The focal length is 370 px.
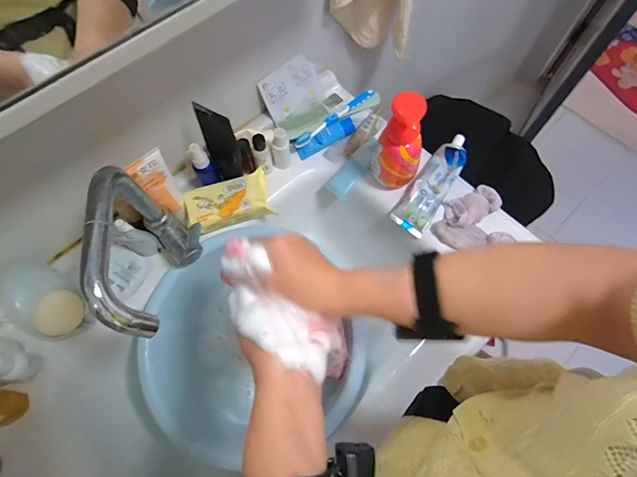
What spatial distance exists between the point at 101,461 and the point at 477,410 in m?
0.466

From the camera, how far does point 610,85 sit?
1612 mm

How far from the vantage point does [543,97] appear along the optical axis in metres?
1.658

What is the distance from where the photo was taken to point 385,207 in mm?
612

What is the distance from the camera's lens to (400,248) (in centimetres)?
61.3

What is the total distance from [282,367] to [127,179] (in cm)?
27.7

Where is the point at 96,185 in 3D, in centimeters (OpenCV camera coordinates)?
(-21.8, -5.2, 36.2)

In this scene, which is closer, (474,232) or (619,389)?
(619,389)

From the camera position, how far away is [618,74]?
164.4 centimetres

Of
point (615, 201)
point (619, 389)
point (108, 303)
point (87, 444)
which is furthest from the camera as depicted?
point (615, 201)

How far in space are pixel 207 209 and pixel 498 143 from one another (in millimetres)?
939

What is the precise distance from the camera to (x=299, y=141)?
0.604 m

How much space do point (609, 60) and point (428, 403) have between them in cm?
210.0

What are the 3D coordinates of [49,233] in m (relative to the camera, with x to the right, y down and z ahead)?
(-0.421, -0.007, 0.577)

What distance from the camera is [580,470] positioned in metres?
0.184

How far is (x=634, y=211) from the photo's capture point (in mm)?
1491

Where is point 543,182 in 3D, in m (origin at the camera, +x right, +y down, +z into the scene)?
(0.648, -0.162, 1.065)

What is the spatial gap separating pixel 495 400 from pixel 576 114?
1.676 metres

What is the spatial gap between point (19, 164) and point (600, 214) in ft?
6.316

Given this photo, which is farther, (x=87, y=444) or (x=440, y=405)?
(x=87, y=444)

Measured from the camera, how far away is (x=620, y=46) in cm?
174.0

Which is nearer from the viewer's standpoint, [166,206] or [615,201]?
[166,206]

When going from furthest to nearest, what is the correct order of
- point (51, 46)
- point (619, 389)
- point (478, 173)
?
point (478, 173), point (51, 46), point (619, 389)
